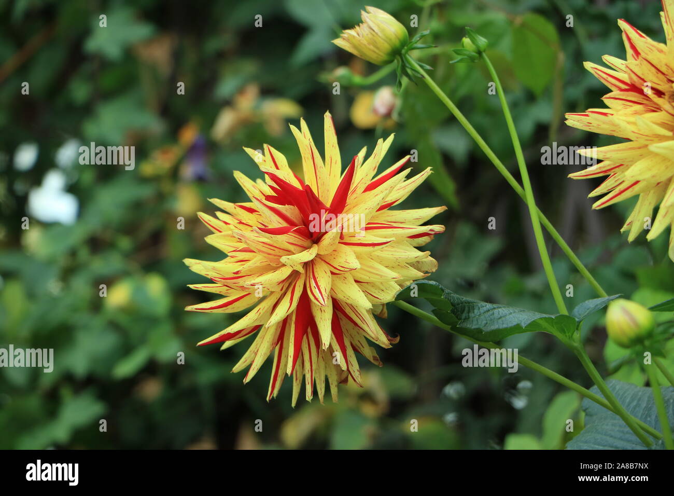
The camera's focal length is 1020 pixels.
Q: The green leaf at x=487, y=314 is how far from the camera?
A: I'd say 49.3 centimetres.
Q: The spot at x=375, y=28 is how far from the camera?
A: I'd say 55.2 centimetres.
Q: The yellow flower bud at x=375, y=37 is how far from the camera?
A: I'd say 55.3 centimetres.
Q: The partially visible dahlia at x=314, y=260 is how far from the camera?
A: I'd say 52.1 centimetres.
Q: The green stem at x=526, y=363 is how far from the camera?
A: I'd say 50.0 centimetres.
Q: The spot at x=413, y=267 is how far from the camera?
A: I'd say 52.1 centimetres.
